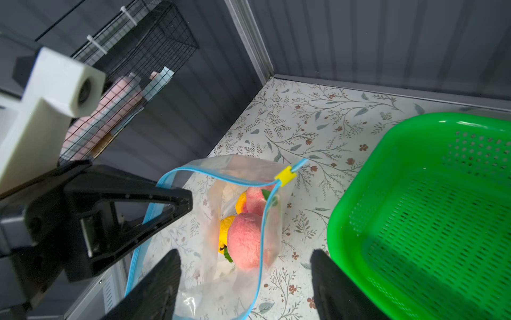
Laterally, the green basket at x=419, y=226 lies away from the gripper tips by 0.264 m to the right.
The green basket lies ahead of the gripper tips, along the gripper axis, by 0.142 m.
